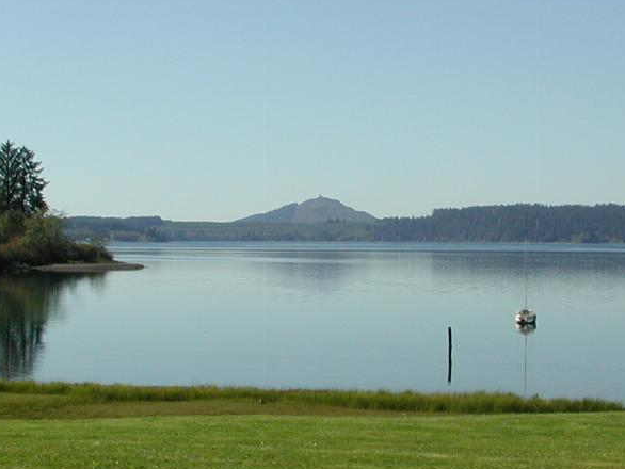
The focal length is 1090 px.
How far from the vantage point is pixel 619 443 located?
68.6 feet

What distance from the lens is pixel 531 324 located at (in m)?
75.1

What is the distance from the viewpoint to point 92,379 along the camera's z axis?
165 feet

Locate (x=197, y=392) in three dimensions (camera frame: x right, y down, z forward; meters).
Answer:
(-3.93, 5.50, 38.30)

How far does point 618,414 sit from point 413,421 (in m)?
5.87

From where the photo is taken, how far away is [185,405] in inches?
1314

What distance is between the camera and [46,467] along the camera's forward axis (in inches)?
658

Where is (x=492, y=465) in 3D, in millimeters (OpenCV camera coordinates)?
(2923, 3757, 17570)

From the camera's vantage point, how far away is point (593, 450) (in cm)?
1982

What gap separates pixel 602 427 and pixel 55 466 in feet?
40.5

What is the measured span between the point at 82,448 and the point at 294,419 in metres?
7.17

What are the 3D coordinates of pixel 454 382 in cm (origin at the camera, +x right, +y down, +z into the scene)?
(662, 686, 5032)

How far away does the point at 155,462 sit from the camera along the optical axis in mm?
17378

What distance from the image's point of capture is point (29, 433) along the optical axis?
21.5m

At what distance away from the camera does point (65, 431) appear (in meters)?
22.3

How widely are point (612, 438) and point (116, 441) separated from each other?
978 cm

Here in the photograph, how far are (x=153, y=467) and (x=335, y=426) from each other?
698 cm
